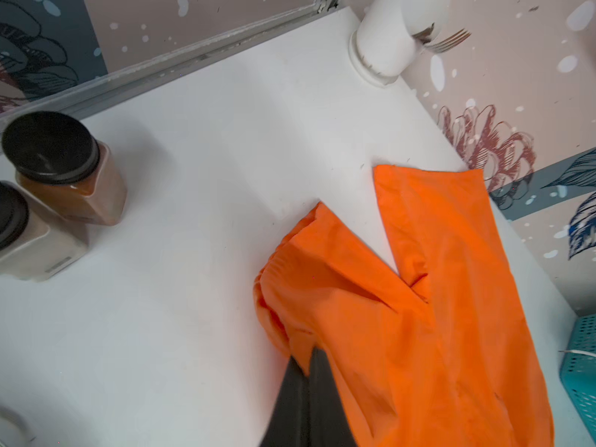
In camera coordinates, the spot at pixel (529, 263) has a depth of 543 mm.
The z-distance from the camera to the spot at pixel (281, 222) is 326 mm.
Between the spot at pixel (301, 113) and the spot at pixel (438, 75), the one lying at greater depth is the spot at pixel (438, 75).
